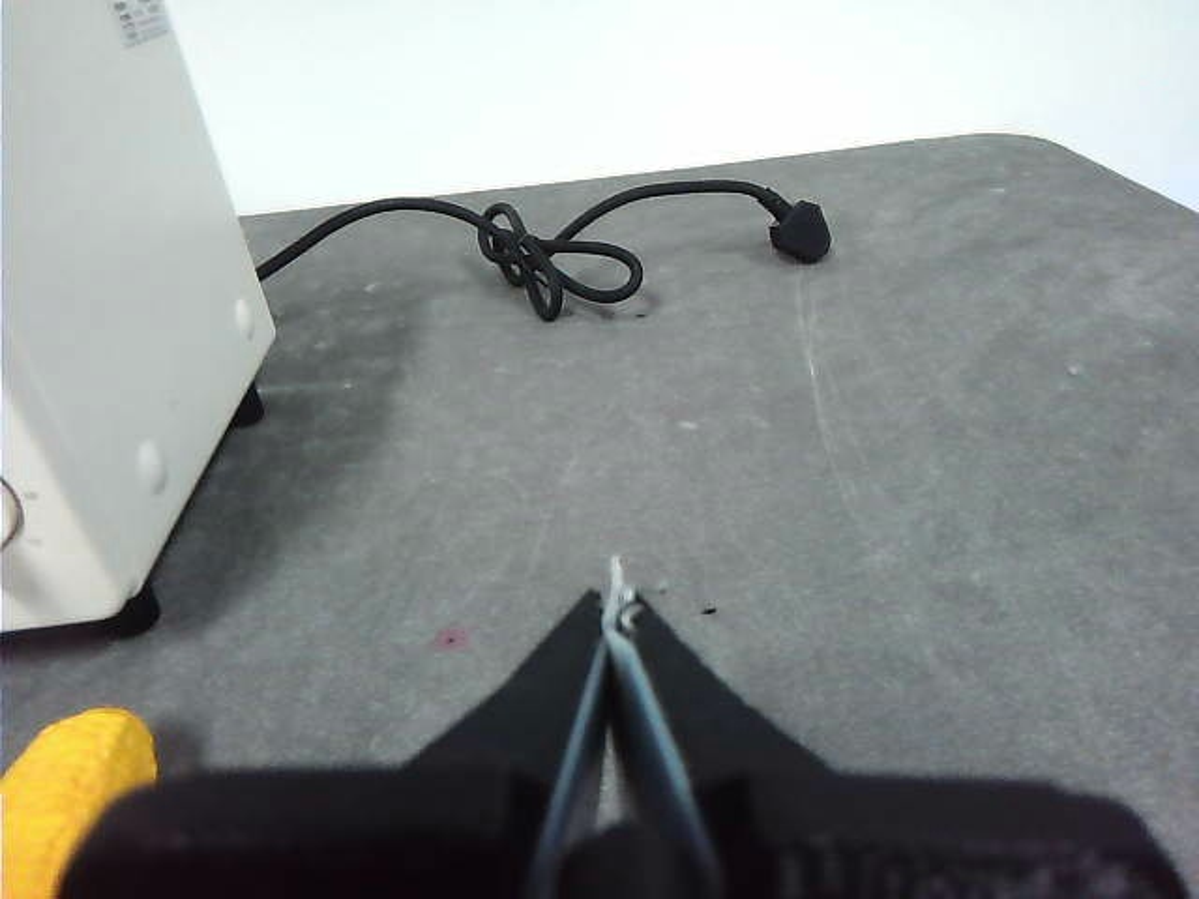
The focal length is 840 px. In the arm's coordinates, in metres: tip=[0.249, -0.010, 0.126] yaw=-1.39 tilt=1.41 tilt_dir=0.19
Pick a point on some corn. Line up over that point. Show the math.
Corn: at (68, 796)
Where the gripper would land: below the image
Offset right in the image ≈ -0.142 m
Offset up in the image ≈ 0.037 m
Image right, in the arm's axes = (cos(yaw), sin(yaw)) = (cos(-1.39), sin(-1.39)) = (0.180, -0.984)
Image up, in the arm's axes = (-sin(yaw), cos(yaw)) = (0.984, 0.180)
Move = offset right · image right + offset up · image up = -0.142 · (0.180, -0.984) + 0.037 · (0.984, 0.180) = (0.011, 0.146) m
New position = tip + move = (0.249, -0.010) + (0.011, 0.146) = (0.260, 0.136) m
Length of the move = √(0.011² + 0.146²) = 0.146 m
Lined up before moving (within 0.02 m)? 0.146 ≥ 0.02, so no
